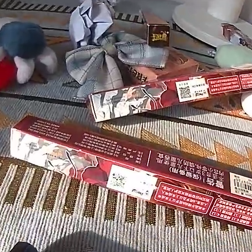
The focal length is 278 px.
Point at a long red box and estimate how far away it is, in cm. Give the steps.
Location: (146, 175)
Edge pixels: (146, 199), (160, 151)
Size in the image = √((160 − 146)² + (199 − 151)²) = 50 px
Real size ≈ 2.7 cm
Distance from the camera = focal length × real size ÷ size in the image = 278 × 2.7 ÷ 50 = 15.0 cm
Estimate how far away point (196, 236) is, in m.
0.142
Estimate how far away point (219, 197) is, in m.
0.143
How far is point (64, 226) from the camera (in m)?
0.128
